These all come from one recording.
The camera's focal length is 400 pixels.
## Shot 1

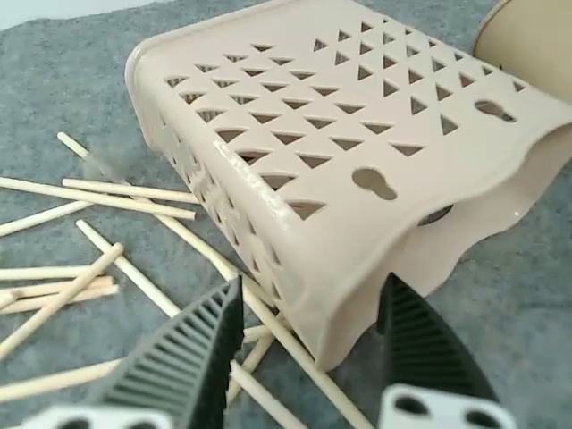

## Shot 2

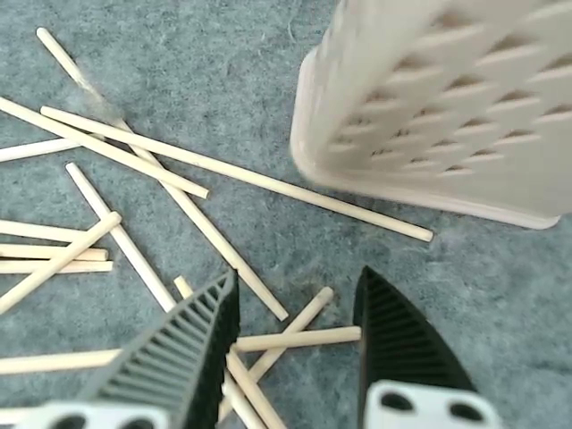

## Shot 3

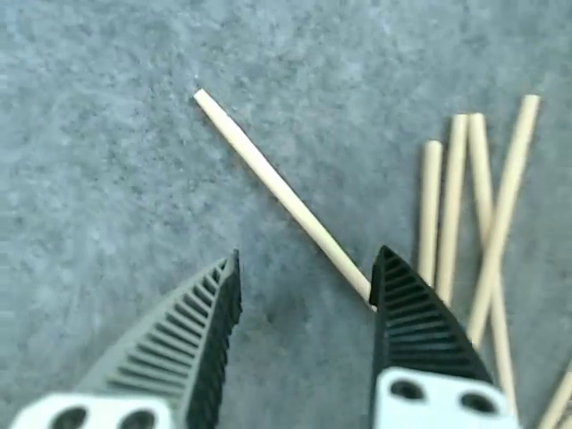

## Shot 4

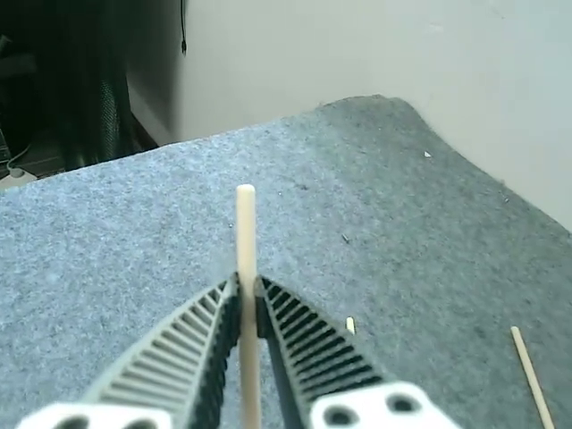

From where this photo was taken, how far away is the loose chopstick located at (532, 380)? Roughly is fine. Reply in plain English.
Its depth is about 32 centimeters.

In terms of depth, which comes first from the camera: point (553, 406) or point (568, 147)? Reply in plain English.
It's point (553, 406).

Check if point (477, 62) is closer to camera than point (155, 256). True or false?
False

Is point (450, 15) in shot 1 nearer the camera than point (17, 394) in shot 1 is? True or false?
False

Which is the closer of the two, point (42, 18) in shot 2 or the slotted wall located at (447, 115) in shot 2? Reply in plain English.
I'd say the slotted wall located at (447, 115) in shot 2.

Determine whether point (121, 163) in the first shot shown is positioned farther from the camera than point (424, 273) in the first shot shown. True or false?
True

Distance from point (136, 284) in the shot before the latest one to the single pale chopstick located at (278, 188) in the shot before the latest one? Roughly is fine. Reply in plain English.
Looks like 6 centimeters.

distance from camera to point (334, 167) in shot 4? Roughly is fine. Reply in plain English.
Estimated at 47 centimeters.

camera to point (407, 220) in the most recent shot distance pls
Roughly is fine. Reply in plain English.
It's about 43 centimeters away.

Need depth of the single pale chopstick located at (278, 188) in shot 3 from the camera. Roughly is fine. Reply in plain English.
Maybe 14 centimeters.

